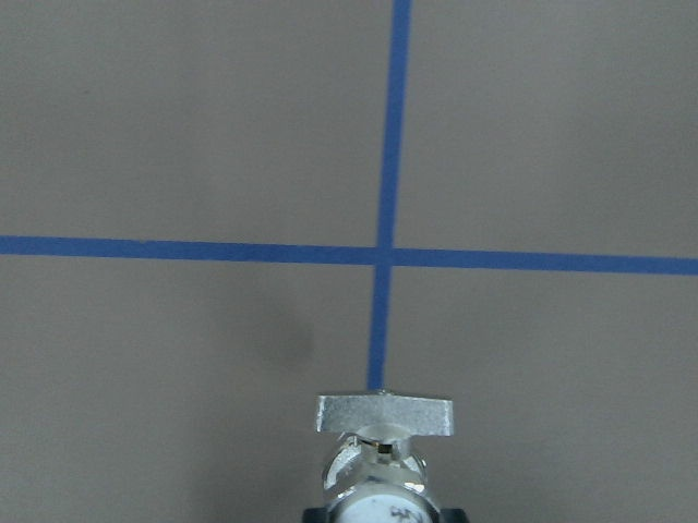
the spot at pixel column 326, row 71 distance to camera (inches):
10.9
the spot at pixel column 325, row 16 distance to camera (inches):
10.8
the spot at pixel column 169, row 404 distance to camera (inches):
11.4
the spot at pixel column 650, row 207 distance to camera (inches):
11.7
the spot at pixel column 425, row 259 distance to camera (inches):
11.5
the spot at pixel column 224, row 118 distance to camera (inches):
10.9
